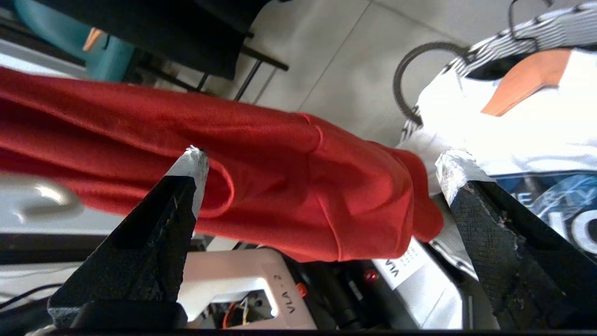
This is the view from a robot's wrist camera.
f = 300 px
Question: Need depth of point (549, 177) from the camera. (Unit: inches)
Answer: 13.2

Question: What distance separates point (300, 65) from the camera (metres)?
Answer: 1.214

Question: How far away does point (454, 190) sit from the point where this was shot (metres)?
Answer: 0.103

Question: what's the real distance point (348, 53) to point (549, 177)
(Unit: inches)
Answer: 32.5

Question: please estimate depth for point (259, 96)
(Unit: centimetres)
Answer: 138.6

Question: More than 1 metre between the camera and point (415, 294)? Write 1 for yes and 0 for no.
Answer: 0

